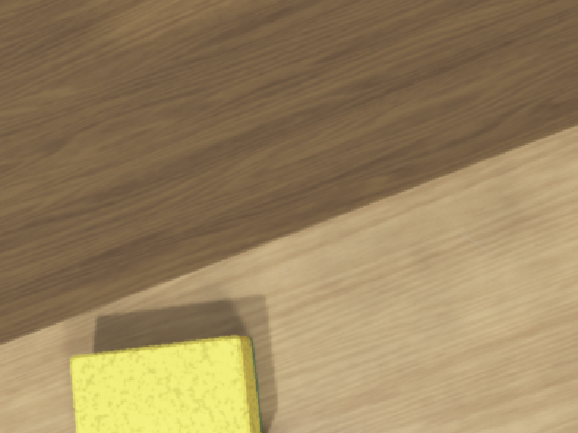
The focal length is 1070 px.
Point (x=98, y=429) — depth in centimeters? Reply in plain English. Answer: Looks like 62.7 centimeters.
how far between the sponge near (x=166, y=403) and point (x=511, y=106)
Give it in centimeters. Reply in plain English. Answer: Estimated: 81.8 centimeters.
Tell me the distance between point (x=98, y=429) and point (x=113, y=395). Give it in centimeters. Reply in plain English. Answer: Best guess: 2.1 centimeters.
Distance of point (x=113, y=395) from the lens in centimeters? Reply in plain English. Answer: 62.8 centimeters from the camera.
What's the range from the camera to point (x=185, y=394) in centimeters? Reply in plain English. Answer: Depth: 62.1 centimeters.
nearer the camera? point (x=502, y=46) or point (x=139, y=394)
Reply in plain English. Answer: The nearer one is point (x=139, y=394).
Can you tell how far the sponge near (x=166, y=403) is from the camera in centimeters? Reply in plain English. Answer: About 62.3 centimeters.
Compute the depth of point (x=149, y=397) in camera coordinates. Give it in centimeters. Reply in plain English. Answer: Maybe 62.5 centimeters.
